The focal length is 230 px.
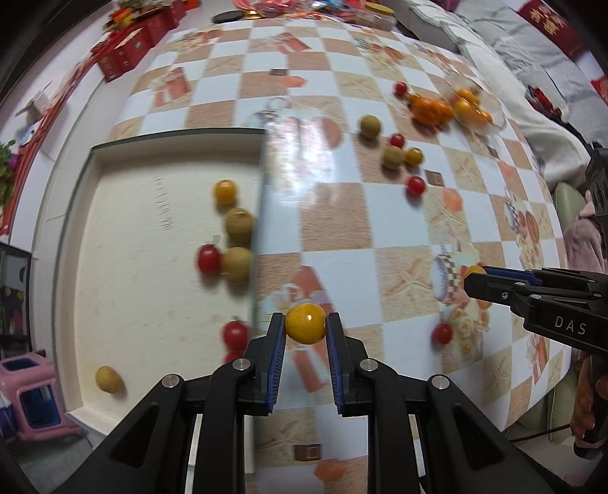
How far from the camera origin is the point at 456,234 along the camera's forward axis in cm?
21.5

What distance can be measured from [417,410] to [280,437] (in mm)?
157

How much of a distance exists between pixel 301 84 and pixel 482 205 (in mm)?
278

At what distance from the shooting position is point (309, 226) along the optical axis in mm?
202

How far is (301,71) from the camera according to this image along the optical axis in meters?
0.249

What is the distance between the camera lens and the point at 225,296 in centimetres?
17.8

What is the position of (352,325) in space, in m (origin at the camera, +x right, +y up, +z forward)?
(0.039, -0.054, 0.188)

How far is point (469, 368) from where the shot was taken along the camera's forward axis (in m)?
0.186

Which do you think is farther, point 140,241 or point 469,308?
point 469,308

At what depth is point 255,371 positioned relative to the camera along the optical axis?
3.00 inches

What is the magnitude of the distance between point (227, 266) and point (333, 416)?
153mm

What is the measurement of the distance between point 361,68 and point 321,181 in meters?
0.233

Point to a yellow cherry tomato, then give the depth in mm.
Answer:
[305, 324], 110 mm

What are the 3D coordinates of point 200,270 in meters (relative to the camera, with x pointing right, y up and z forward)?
(-0.080, -0.008, 0.167)

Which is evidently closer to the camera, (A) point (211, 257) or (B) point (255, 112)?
(A) point (211, 257)

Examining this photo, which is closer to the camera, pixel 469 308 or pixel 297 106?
pixel 469 308

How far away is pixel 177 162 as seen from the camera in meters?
0.195

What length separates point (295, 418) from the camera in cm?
16.6
